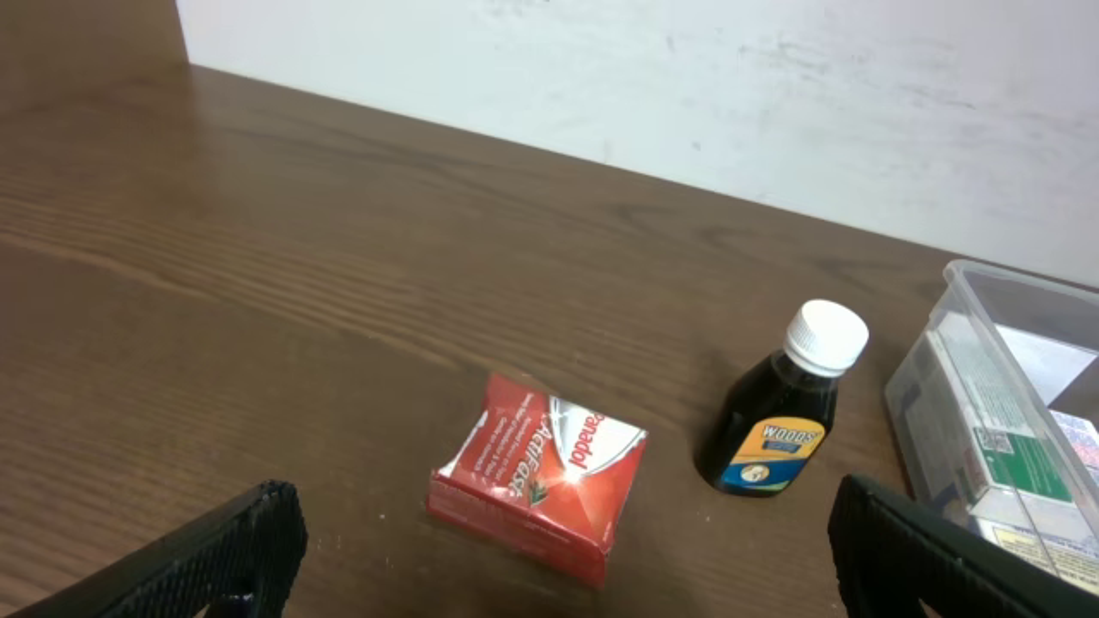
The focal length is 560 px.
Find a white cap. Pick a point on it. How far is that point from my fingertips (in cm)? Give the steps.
Where the fingertips would meet: at (548, 507), depth ≈ 9.5 cm
White cap: at (826, 333), depth ≈ 23.3 cm
Ahead = object depth - fingertip depth = 23.3 - 9.5 = 13.8 cm
Right of the fingertips ≈ 11.6 cm
Down from the fingertips ≈ -2.4 cm
Total distance = √(ahead² + right² + down²) = √(13.8² + 11.6² + (-2.4)²) = 18.2 cm
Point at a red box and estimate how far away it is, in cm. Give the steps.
Location: (533, 486)
Edges: (462, 448), (621, 509)
Apparent span = √((621 - 462)² + (509 - 448)²) = 170 px
True span ≈ 7.5 cm
Distance from the camera = focal length · true span / apparent span = 560 · 7.5 / 170 = 24.7 cm
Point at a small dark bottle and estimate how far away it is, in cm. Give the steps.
Location: (773, 428)
Edges: (746, 374), (829, 430)
Apparent span = √((829 - 746)² + (430 - 374)²) = 100 px
True span ≈ 4.5 cm
Distance from the camera = focal length · true span / apparent span = 560 · 4.5 / 100 = 25.2 cm
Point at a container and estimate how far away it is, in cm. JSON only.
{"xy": [993, 383], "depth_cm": 29.9}
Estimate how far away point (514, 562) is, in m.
0.25
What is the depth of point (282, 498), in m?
0.09
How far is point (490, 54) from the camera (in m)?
0.57
